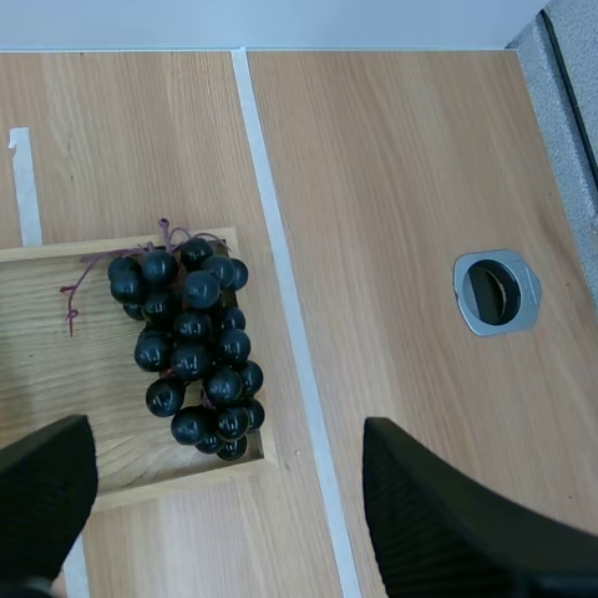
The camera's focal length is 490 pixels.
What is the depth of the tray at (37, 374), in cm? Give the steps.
Real size ~ 16.0 cm
Edges: (78, 243), (138, 500)
Size in pixels = sqrt((138 - 78)**2 + (500 - 243)**2) = 264 px
Depth = focal length * real size / size in pixels = 490 * 16.0 / 264 = 29.7 cm
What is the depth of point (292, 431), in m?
0.332
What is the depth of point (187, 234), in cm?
30.6
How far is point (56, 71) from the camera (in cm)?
34.1
